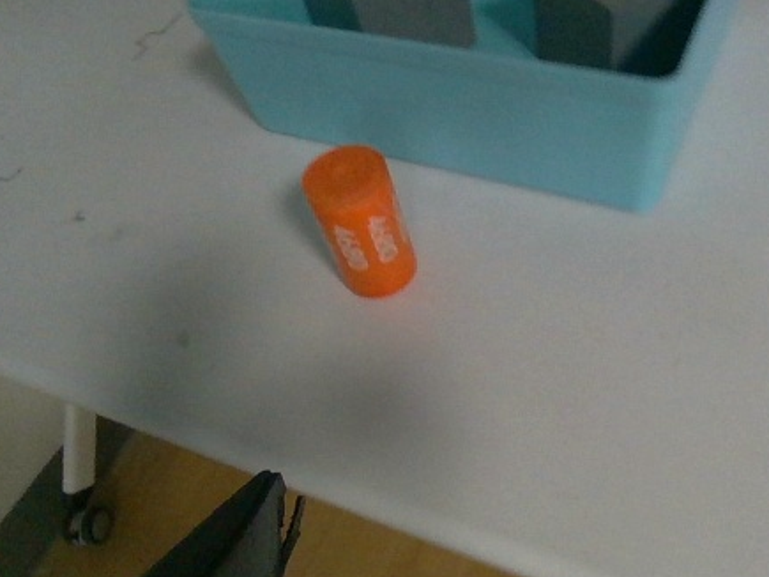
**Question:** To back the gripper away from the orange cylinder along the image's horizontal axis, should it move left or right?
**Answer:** right

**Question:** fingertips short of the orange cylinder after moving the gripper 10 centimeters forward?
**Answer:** yes

